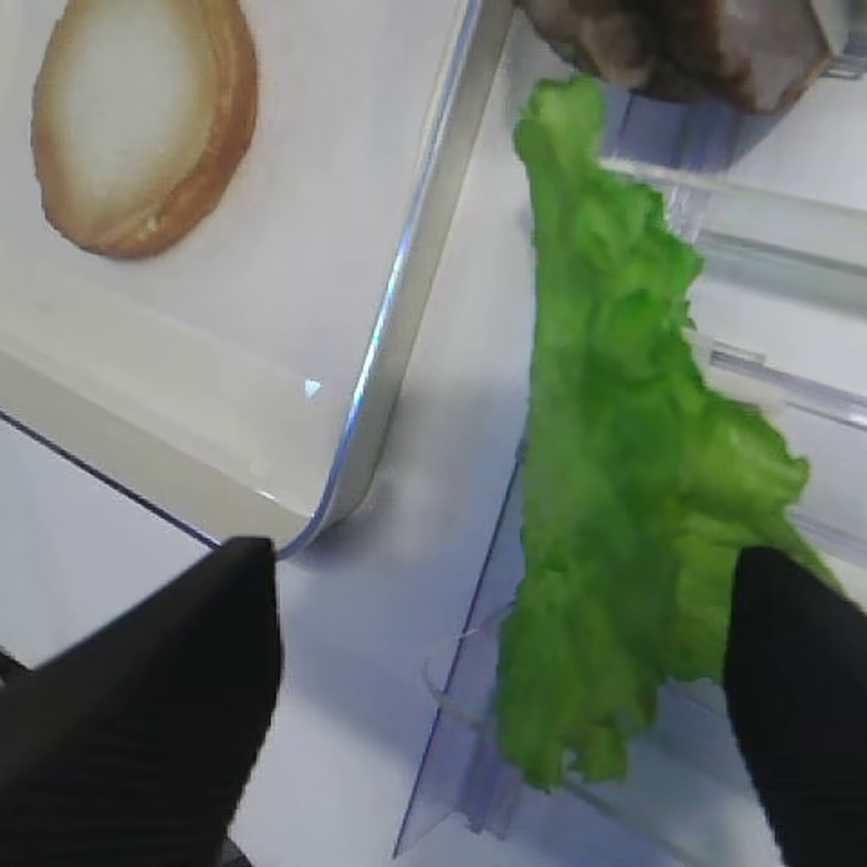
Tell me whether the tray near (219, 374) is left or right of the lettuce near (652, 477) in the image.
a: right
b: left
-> b
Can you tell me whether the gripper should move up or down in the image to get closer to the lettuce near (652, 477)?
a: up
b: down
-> a
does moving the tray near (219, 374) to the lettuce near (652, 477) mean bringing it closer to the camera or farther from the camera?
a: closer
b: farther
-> a
